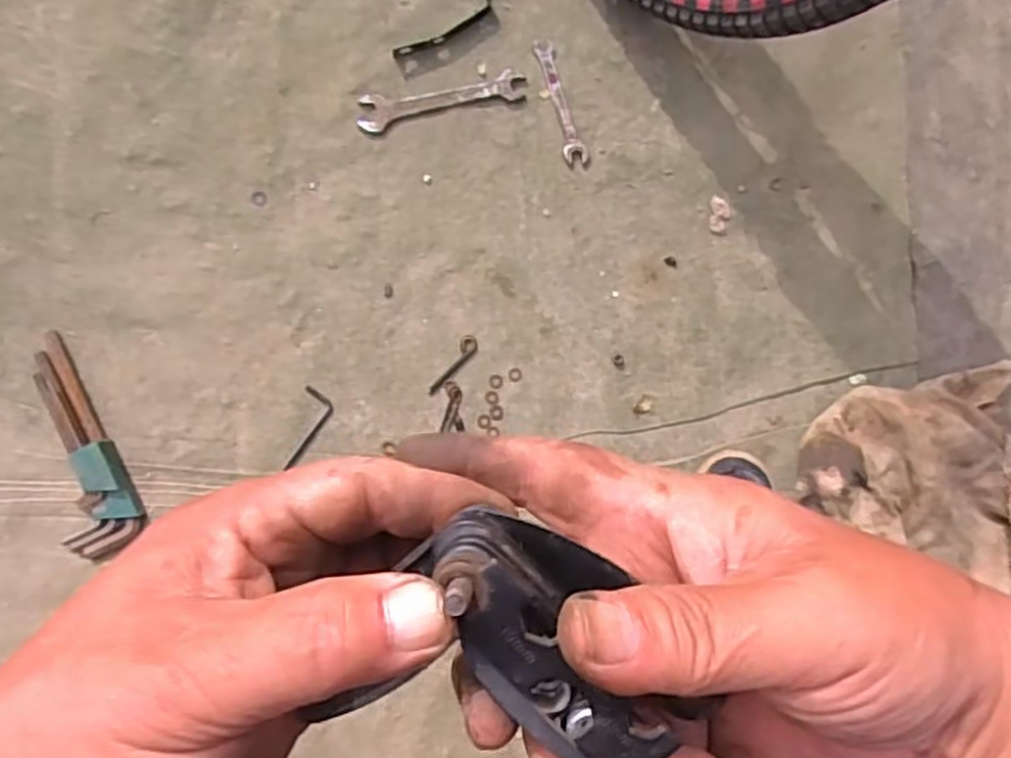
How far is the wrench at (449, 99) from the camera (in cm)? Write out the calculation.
Edges: (355, 123), (523, 92)
Real size across the view ≈ 15.1 cm
Size in pixels = √((523 − 355)² + (123 − 92)²) = 171 px
Focal length ≈ 740 px
Distance = focal length × real size / size in pixels = 740 × 15.1 / 171 = 65.3 cm
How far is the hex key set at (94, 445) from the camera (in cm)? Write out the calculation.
Edges: (35, 354), (126, 545)
Real size across the view ≈ 16.9 cm
Size in pixels = √((126 − 35)² + (545 − 354)²) = 212 px
Distance = focal length × real size / size in pixels = 740 × 16.9 / 212 = 59.0 cm
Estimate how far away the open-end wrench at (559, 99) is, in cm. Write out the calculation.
Edges: (539, 41), (582, 167)
Real size across the view ≈ 12.0 cm
Size in pixels = √((582 − 539)² + (167 − 41)²) = 133 px
Distance = focal length × real size / size in pixels = 740 × 12.0 / 133 = 66.8 cm
